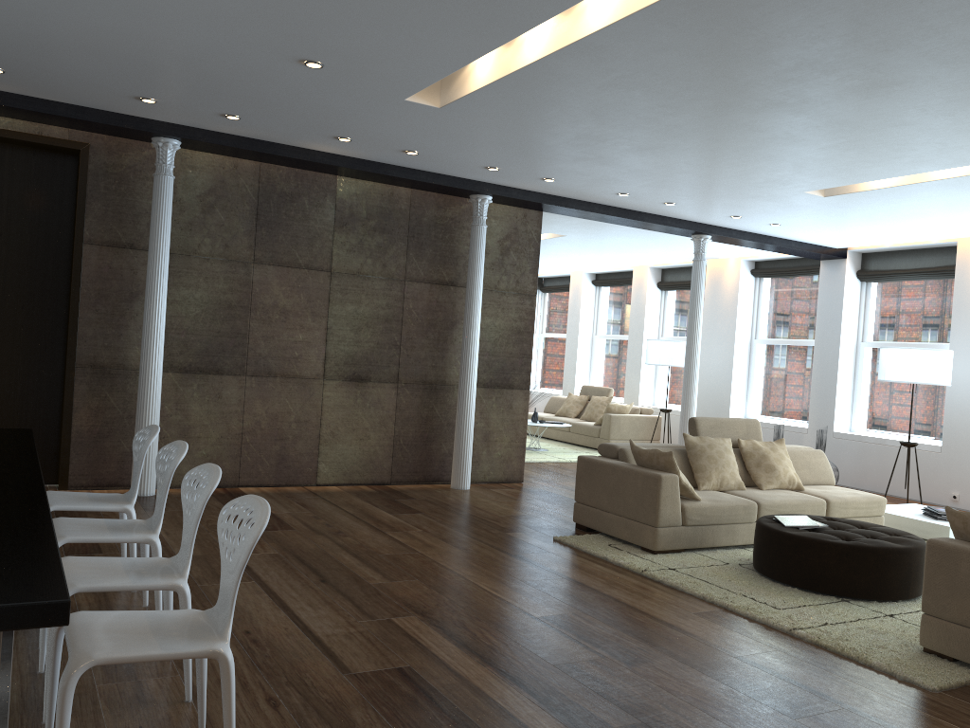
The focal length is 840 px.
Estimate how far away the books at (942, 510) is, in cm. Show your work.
Endpoints: (924, 505), (957, 510)
True size ≈ 29.4 cm
Apparent size = √((957 - 924)² + (510 - 505)²) = 33 px
Depth = focal length × true size / apparent size = 840 × 29.4 / 33 = 748.4 cm
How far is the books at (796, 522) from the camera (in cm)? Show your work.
Endpoints: (781, 523), (824, 524)
True size ≈ 29.3 cm
Apparent size = √((824 - 781)² + (524 - 523)²) = 43 px
Depth = focal length × true size / apparent size = 840 × 29.3 / 43 = 572.4 cm
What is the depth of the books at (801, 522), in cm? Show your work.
Endpoints: (773, 516), (828, 527)
True size ≈ 37.3 cm
Apparent size = √((828 - 773)² + (527 - 516)²) = 56 px
Depth = focal length × true size / apparent size = 840 × 37.3 / 56 = 559.5 cm
